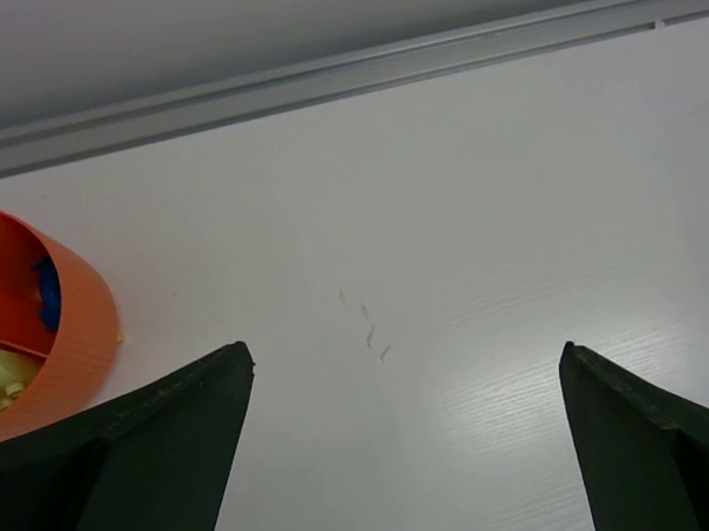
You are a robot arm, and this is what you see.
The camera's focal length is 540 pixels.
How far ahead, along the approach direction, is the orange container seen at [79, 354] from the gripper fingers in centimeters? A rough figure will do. 11 cm
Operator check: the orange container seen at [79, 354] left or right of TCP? left
